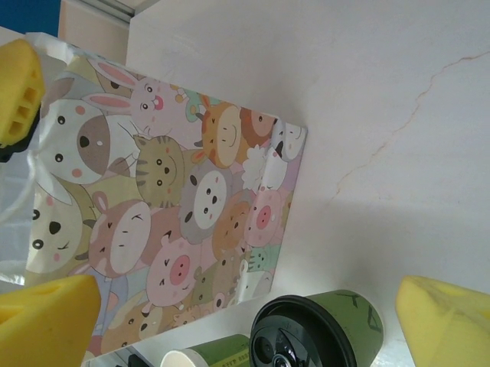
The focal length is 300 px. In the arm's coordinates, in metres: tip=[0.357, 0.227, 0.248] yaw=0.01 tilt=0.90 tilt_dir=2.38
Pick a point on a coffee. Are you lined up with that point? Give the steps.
Coffee: at (346, 315)
Spot straight below the gripper: (423, 244)
Offset right in the image ~ -0.042 m
Offset up in the image ~ -0.054 m
Image right, in the arm's axes = (cos(yaw), sin(yaw)) = (cos(0.01), sin(0.01)) = (1.000, 0.010)
Image up, in the arm's axes = (-sin(yaw), cos(yaw)) = (-0.010, 1.000)
Move = offset right * image right + offset up * image up = -0.042 * (1.000, 0.010) + (-0.054) * (-0.010, 1.000) = (-0.041, -0.054) m
Goal = tip + move = (0.357, 0.227) + (-0.041, -0.054) = (0.316, 0.173) m
Distance to move = sqrt((-0.041)**2 + (-0.054)**2) = 0.068 m
Lined up (within 0.02 m)? 0.068 >= 0.02, so no
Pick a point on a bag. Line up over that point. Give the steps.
Bag: at (169, 214)
Spot straight below the gripper: (423, 244)
Offset right in the image ~ -0.141 m
Offset up in the image ~ 0.024 m
Image right, in the arm's axes = (cos(yaw), sin(yaw)) = (cos(0.01), sin(0.01)) = (1.000, 0.010)
Image up, in the arm's axes = (-sin(yaw), cos(yaw)) = (-0.010, 1.000)
Move = offset right * image right + offset up * image up = -0.141 * (1.000, 0.010) + 0.024 * (-0.010, 1.000) = (-0.141, 0.023) m
Goal = tip + move = (0.357, 0.227) + (-0.141, 0.023) = (0.216, 0.250) m
Distance to move = sqrt((-0.141)**2 + 0.023**2) = 0.143 m
Lined up to begin with (within 0.02 m)? 0.143 >= 0.02, so no
